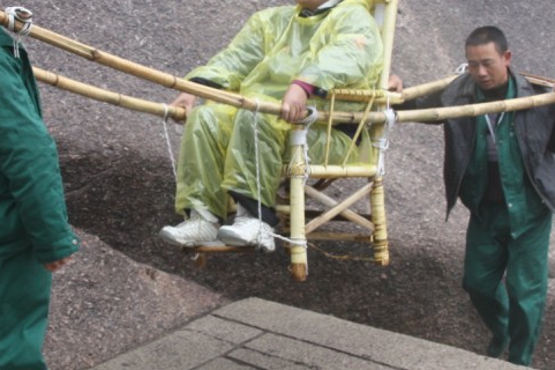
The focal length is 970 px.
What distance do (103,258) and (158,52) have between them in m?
1.29

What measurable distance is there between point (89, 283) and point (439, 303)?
1990 millimetres

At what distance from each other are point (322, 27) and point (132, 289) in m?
1.52

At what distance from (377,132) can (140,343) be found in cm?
144

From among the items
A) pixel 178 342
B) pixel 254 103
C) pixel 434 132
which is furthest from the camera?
pixel 434 132

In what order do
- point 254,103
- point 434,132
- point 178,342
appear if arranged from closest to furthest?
point 254,103
point 178,342
point 434,132

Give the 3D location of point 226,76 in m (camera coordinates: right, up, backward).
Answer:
(-0.22, 0.47, -4.25)

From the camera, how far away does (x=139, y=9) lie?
5.33 meters

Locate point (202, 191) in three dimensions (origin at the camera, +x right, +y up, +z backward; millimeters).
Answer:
(-299, -25, -3861)

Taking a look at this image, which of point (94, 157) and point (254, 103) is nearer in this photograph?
point (254, 103)

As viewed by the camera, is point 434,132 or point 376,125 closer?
point 376,125

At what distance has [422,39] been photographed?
6.43 m

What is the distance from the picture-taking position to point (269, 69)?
4180 mm

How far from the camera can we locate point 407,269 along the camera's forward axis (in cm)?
527

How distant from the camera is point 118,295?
4.47 metres

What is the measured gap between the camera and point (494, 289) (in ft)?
15.5

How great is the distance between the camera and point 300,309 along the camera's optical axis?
4.72 meters

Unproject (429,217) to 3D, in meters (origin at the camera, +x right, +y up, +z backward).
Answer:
(0.83, -0.18, -5.43)

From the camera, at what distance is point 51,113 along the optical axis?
15.4ft

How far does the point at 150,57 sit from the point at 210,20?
0.52m

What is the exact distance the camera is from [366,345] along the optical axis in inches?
161

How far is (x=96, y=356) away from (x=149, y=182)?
96 cm

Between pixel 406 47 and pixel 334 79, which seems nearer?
pixel 334 79
